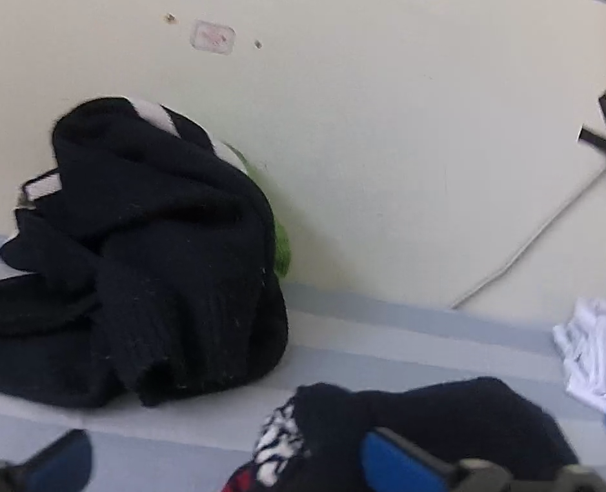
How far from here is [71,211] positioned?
329 mm

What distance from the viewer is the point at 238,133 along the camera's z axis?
1.436 feet

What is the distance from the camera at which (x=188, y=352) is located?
0.911 feet

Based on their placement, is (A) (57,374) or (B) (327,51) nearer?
(A) (57,374)

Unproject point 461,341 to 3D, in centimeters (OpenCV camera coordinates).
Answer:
(15.3, 8.6, 44.2)

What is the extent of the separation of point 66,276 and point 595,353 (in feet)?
1.716

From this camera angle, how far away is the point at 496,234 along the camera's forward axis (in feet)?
1.709

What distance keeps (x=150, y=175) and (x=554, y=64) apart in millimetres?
432

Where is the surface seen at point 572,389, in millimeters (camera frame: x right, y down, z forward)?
(265, 124, 401)

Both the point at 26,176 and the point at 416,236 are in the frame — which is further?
the point at 416,236

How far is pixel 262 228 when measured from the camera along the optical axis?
34.0cm

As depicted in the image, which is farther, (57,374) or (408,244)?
(408,244)

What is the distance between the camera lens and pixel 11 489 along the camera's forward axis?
0.072 m

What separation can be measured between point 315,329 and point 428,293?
197mm

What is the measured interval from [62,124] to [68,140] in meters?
0.020

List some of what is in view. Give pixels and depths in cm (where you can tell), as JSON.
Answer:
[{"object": "black sweater", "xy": [157, 267], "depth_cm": 28.8}, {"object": "small dark garment", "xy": [415, 416]}, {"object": "wall", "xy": [502, 128], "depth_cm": 47.7}]

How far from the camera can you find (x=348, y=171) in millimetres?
471

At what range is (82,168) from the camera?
1.091ft
